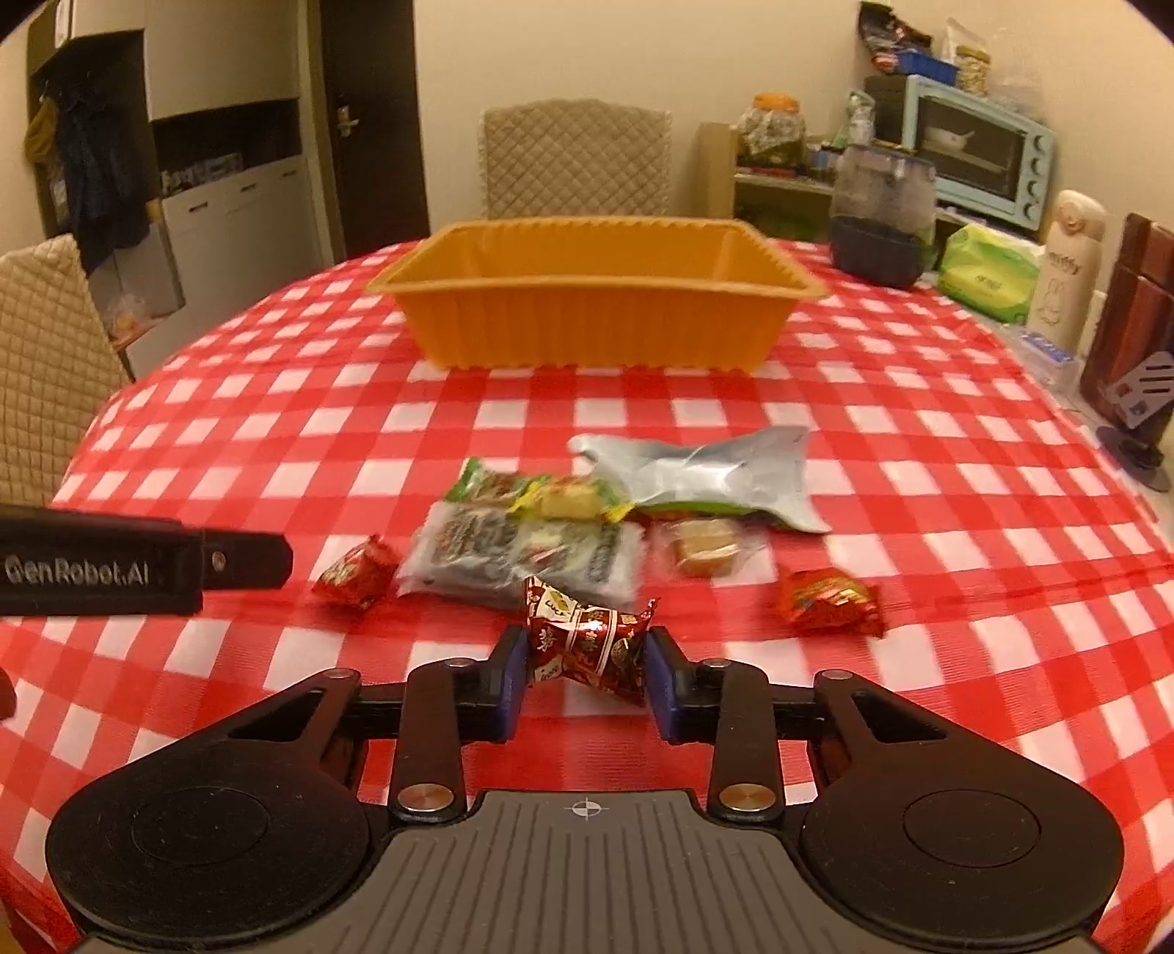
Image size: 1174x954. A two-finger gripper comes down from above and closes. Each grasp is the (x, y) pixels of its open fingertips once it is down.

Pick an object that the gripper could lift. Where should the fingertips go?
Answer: [[828, 681], [832, 553]]

